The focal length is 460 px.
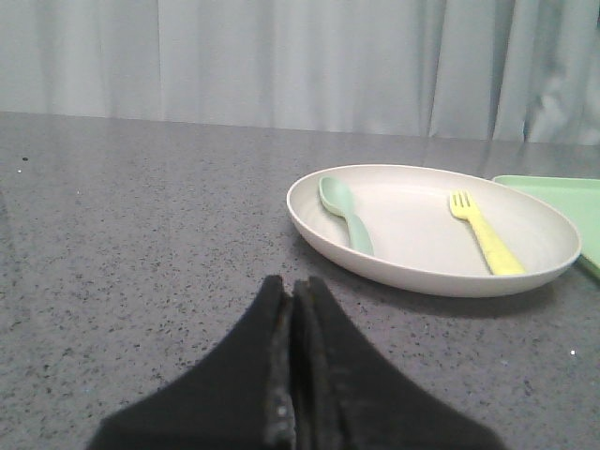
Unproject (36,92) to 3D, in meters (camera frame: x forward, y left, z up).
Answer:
(0.737, 0.420, 0.178)

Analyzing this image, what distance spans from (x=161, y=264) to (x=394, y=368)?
0.888 ft

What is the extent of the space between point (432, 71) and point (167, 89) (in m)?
0.423

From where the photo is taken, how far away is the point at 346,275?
32.4 centimetres

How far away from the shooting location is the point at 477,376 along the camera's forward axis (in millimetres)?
236

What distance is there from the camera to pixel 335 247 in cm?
30.2

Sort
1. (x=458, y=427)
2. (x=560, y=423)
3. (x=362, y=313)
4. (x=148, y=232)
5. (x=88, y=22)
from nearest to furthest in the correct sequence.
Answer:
1. (x=458, y=427)
2. (x=560, y=423)
3. (x=362, y=313)
4. (x=148, y=232)
5. (x=88, y=22)

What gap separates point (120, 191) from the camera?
451mm

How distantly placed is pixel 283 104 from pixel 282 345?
687 mm

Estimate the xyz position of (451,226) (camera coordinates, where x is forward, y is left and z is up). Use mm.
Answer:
(408, -133, -20)

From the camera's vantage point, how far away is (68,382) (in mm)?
217

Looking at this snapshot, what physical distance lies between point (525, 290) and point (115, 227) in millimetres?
306

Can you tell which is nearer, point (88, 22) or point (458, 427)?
point (458, 427)

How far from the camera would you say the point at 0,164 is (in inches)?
20.11

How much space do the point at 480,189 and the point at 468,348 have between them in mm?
228

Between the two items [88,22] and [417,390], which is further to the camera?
[88,22]

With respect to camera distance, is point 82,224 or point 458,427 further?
point 82,224

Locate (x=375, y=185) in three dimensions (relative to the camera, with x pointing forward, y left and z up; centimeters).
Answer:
(46.6, -7.6, 1.9)

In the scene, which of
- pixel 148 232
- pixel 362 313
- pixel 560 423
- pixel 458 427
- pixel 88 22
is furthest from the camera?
pixel 88 22

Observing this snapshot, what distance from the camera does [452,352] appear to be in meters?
0.252

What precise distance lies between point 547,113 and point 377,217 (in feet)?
1.681

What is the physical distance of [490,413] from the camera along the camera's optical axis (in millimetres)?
213

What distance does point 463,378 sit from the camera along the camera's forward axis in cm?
23.4
